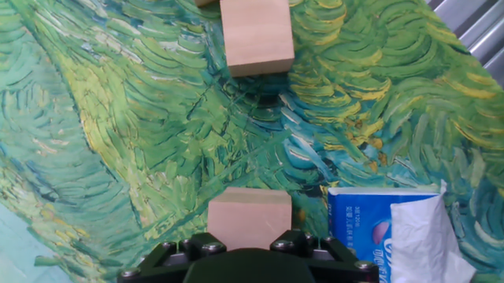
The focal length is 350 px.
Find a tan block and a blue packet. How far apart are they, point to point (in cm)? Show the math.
Tan block: pixel (256, 19), depth ~ 31.4 cm
Blue packet: pixel (357, 204), depth ~ 32.1 cm
Difference in the image plane ~ 18.9 cm
Depth difference = 32.1 - 31.4 = 0.7 cm
Total distance = sqrt(difference in the image plane**2 + depth difference**2) = sqrt(18.9**2 + 0.7**2) = 18.9 cm
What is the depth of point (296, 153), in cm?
36.6
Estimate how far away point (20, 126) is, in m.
0.365
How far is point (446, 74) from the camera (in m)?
0.371
